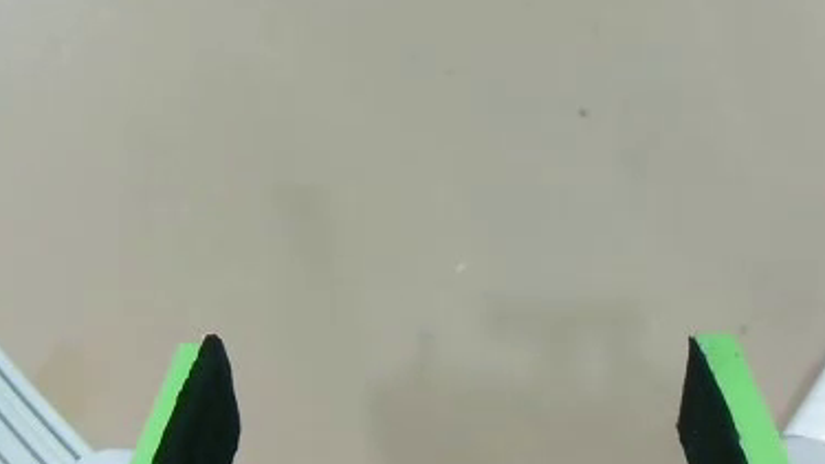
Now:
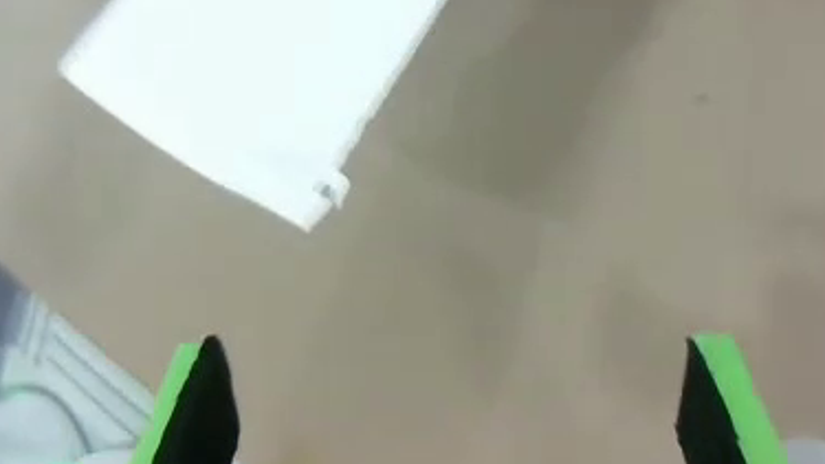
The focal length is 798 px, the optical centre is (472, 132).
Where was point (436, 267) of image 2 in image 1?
[267, 205]
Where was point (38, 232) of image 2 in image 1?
out of view
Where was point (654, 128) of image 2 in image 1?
[525, 128]
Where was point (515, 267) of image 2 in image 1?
[349, 225]
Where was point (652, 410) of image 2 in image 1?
[454, 402]
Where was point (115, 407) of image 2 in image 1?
out of view
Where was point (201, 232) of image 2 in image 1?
[28, 105]
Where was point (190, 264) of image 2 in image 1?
[6, 136]
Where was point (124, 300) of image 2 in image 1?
out of view
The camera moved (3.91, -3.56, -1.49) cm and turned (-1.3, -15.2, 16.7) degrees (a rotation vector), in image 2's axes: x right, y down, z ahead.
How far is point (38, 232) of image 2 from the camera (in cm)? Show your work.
In image 1: out of view, so can't triangulate
Depth by eye ≈ 64.7 cm
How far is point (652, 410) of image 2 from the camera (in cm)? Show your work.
In image 1: (454, 402)
Lens distortion: too large to triangulate
Depth by eye ≈ 41.4 cm
